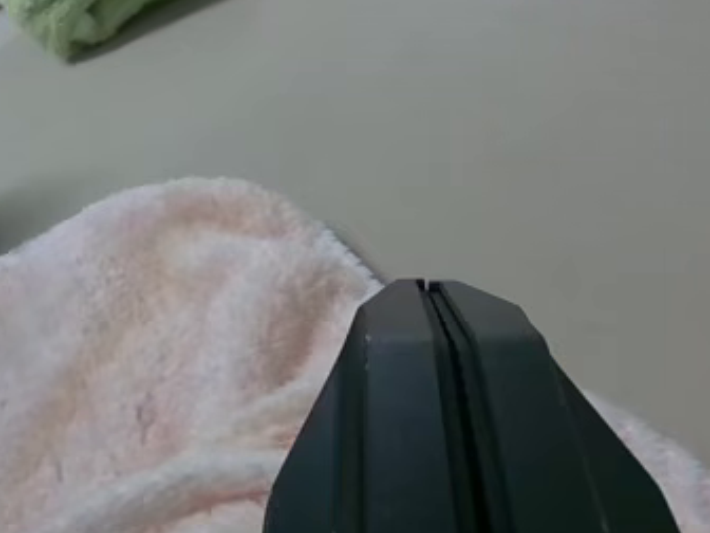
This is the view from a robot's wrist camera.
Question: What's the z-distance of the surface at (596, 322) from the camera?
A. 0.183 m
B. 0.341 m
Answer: A

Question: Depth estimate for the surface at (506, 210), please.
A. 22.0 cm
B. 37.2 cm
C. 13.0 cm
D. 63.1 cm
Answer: A

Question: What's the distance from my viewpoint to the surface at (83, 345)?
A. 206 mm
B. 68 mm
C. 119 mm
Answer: A

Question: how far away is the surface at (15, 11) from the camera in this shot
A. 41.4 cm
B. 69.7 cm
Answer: A

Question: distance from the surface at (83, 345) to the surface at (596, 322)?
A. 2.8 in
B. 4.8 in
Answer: B

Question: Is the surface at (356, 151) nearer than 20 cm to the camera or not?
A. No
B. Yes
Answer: A

